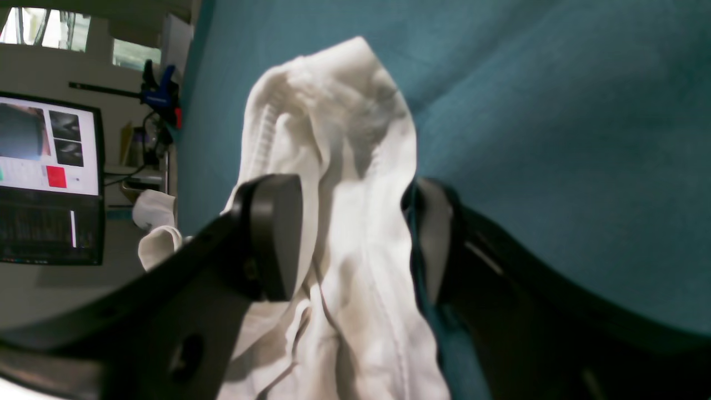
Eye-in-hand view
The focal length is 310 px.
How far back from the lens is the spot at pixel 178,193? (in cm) roughly 80.0 cm
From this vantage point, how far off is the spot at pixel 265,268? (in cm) roughly 8.9 cm
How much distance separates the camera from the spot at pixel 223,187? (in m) roughly 0.410 m
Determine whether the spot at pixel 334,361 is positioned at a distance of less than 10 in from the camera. yes
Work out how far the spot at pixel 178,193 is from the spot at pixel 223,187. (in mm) roughly 485 mm
